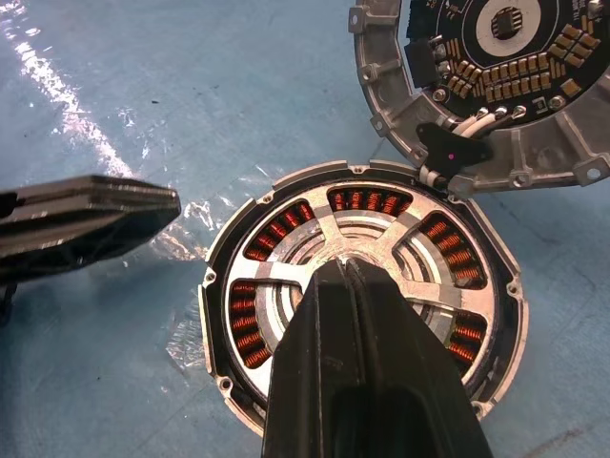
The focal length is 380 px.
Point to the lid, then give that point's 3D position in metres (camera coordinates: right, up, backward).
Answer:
[496, 86], at (0.057, 0.042, -0.110)

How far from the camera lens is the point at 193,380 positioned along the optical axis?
0.466 feet

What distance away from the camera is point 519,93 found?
10.7cm

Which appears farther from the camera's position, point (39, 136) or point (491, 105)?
point (39, 136)

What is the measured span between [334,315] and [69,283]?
0.151 metres

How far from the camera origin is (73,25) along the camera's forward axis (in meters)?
0.318

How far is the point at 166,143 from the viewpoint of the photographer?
8.53 inches

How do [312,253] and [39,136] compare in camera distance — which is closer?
[312,253]

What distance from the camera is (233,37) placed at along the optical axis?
26.9 cm

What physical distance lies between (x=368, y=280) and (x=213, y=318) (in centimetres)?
5.9

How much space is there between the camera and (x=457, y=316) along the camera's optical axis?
0.114m

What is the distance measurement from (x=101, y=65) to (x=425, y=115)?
256 mm

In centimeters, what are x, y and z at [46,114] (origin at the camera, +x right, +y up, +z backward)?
(-17.1, 7.7, -25.0)

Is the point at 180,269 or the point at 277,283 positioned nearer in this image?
the point at 277,283

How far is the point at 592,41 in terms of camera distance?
0.092 metres

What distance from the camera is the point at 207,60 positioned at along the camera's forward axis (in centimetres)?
25.8

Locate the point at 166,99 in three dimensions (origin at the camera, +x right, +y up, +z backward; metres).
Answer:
(-0.086, 0.083, -0.240)

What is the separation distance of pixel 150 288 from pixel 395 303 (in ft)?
0.411

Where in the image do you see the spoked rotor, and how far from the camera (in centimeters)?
(326, 229), 12.8 centimeters
